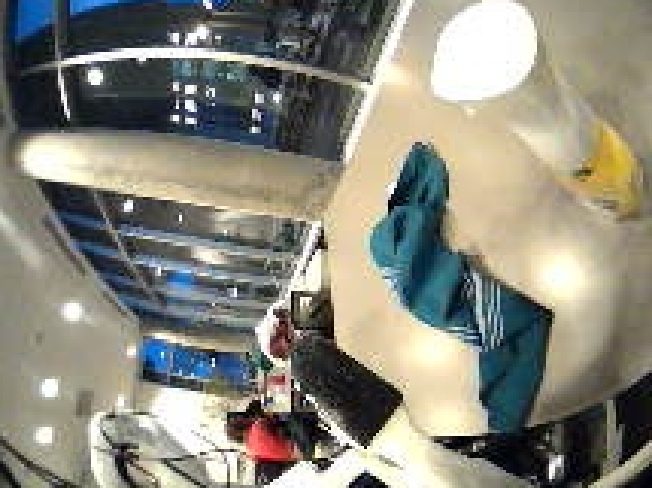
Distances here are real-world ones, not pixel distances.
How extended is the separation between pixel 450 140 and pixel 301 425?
2428mm

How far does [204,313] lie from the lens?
506.6cm

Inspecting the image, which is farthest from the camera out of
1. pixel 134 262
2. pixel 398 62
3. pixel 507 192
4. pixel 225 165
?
pixel 134 262

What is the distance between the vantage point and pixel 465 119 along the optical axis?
0.363 meters

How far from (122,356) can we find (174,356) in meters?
1.600

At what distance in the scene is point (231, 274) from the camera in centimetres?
410.1

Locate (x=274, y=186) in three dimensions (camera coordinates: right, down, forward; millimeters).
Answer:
(-429, -480, 1850)

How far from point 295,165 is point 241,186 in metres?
0.502

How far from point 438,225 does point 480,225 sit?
103mm

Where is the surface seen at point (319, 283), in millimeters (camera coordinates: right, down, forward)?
(-60, 410, 2369)

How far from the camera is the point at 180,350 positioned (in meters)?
5.470

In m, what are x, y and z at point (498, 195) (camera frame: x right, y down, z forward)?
(0.264, -0.068, 0.297)

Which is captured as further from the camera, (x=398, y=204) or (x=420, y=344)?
(x=398, y=204)

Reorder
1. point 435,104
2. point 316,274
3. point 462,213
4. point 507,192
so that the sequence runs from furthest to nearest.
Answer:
1. point 316,274
2. point 435,104
3. point 462,213
4. point 507,192

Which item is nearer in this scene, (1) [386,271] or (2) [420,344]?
(2) [420,344]

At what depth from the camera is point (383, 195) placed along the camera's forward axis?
0.662 meters

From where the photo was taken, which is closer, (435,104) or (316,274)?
(435,104)

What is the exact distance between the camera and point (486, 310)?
0.870ft

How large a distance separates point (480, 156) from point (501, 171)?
5.8cm

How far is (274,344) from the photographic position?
1724mm

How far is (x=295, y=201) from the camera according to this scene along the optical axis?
197.7 centimetres

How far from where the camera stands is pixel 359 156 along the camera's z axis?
893mm

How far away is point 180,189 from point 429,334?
2.045 metres
